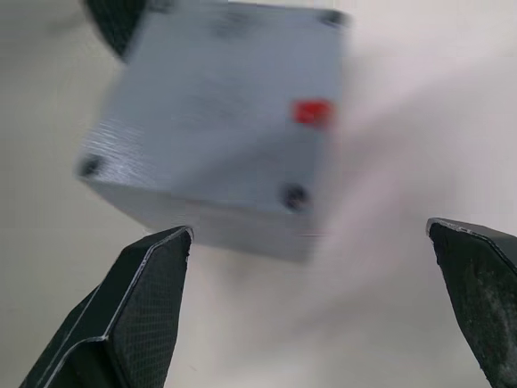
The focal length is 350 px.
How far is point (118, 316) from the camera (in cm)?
6.0
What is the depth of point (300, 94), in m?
0.112
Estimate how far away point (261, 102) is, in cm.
11.2
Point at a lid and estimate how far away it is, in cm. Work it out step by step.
Location: (223, 108)
Endpoints: (118, 82), (330, 116)
Size in pixels = √((330 − 118)² + (116 − 82)²) = 215 px
Actual size ≈ 7.2 cm
Depth = focal length × actual size / size in pixels = 350 × 7.2 / 215 = 11.7 cm
